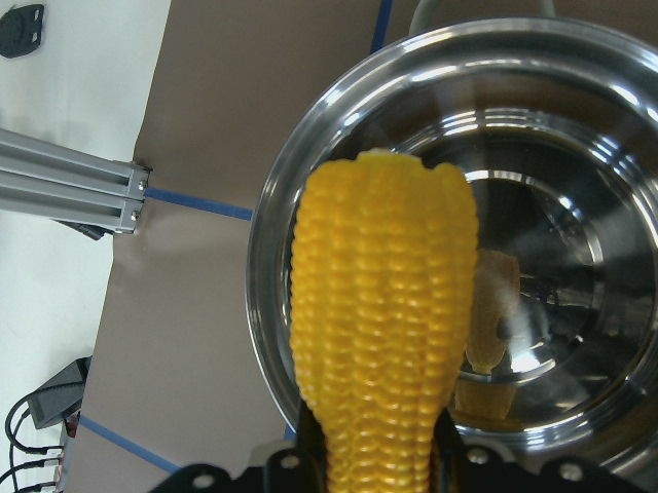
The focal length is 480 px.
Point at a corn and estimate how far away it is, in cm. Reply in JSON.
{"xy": [385, 243], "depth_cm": 11.3}
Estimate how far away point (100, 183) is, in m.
0.429
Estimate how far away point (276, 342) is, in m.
0.265
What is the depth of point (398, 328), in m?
0.116
